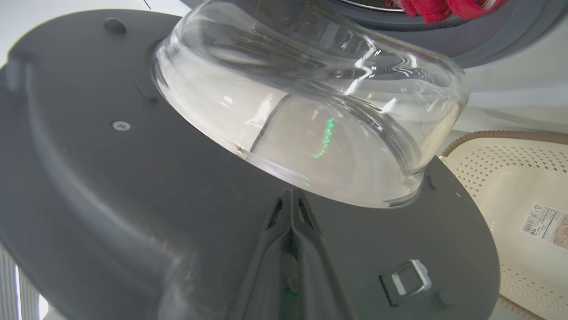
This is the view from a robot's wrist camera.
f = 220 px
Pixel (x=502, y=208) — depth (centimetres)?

34.2 centimeters

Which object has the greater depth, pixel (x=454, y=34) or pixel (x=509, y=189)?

pixel (x=509, y=189)

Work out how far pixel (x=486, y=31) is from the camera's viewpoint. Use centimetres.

23.1 centimeters

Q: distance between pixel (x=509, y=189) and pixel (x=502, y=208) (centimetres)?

3.2 centimeters

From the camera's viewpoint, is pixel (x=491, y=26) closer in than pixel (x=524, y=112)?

yes

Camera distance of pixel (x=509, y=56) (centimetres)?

22.4 centimeters

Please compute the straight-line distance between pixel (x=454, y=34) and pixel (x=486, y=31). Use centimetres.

3.3 centimeters

